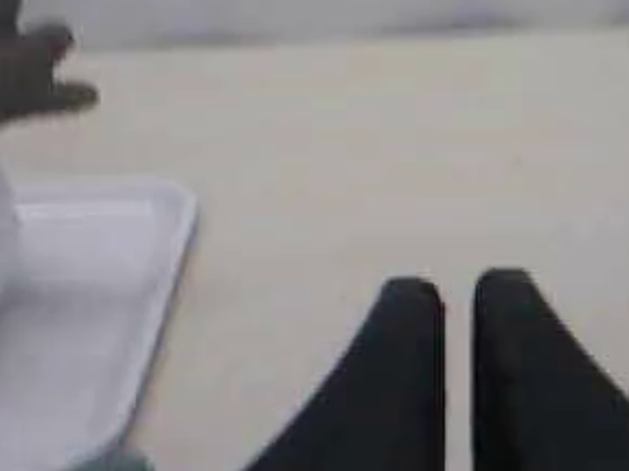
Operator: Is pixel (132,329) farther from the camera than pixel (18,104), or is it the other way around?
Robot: pixel (132,329)
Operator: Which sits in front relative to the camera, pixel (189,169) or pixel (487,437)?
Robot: pixel (487,437)
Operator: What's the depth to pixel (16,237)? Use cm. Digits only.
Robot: 48.3
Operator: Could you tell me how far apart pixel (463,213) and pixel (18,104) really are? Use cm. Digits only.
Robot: 22.1
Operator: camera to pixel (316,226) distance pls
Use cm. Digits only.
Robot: 53.6
